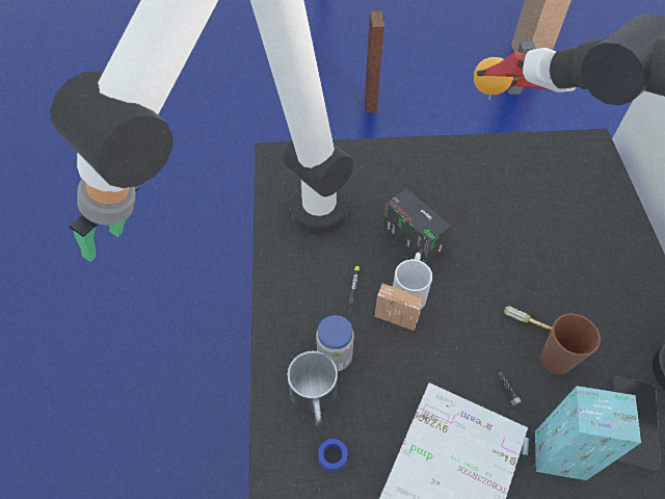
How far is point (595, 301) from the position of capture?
1165 mm

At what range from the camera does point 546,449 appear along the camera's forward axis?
3.103 ft

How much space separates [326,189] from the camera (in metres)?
1.142

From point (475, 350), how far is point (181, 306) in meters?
1.267

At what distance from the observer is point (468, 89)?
2739 mm

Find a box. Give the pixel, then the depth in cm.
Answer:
(416, 225), 117.5 cm

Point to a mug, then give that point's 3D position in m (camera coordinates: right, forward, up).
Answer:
(414, 278), at (0.160, 1.165, -0.056)

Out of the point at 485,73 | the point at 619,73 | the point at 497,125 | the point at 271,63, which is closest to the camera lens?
the point at 619,73

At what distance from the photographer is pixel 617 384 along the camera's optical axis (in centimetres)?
106.1

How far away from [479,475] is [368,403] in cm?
22.3

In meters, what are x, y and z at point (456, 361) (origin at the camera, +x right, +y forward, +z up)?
(0.229, 1.093, -0.206)

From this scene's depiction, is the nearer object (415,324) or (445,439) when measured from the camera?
(445,439)

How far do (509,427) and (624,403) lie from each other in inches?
7.51

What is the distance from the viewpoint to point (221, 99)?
2.694 metres

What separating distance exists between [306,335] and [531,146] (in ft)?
2.358

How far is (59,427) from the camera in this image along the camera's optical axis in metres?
1.843

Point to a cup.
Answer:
(573, 339)

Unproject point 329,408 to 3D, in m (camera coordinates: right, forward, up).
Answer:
(-0.005, 1.042, -0.278)

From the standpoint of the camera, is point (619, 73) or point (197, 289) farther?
point (197, 289)

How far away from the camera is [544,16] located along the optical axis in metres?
2.557
